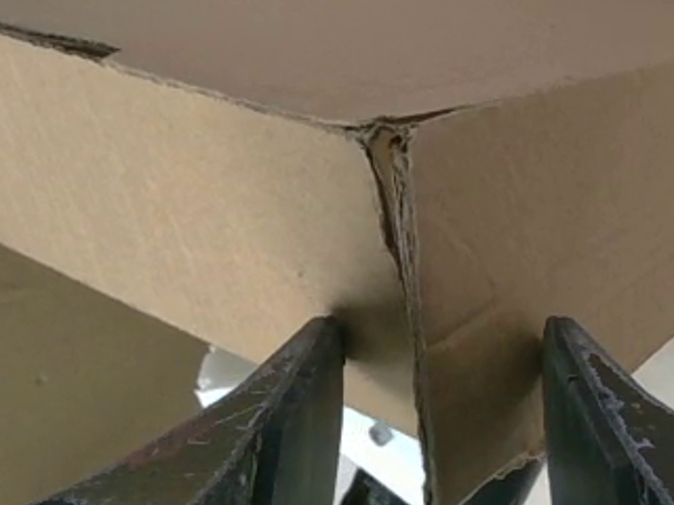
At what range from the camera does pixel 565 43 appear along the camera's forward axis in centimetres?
17.5

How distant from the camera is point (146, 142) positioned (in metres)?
0.157

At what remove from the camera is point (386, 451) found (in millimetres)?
226

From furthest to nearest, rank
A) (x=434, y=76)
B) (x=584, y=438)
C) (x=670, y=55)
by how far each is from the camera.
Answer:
(x=670, y=55) > (x=434, y=76) > (x=584, y=438)

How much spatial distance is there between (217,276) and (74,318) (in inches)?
6.58

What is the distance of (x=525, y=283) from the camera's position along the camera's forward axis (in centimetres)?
14.4

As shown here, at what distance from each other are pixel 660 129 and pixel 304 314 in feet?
0.251

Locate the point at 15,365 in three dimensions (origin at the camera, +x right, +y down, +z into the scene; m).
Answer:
(-0.098, 0.034, 0.301)

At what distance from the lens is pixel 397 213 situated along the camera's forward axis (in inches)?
4.80

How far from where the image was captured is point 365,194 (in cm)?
12.3

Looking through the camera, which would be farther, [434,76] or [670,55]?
[670,55]

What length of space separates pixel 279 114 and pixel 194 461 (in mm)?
56

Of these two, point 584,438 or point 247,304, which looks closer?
point 584,438

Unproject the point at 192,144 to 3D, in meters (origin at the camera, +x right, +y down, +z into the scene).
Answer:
(-0.022, -0.017, 0.147)

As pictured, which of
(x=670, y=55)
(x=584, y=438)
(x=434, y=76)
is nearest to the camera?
(x=584, y=438)

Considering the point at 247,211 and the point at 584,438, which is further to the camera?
the point at 247,211

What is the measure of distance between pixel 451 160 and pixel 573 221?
0.037 metres

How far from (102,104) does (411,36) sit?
0.194 ft

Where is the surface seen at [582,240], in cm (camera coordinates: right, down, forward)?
(4.3, -0.2, 15.5)

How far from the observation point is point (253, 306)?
158mm

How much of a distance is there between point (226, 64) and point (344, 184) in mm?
42

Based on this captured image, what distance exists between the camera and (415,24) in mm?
191

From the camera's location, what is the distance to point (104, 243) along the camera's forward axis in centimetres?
18.6
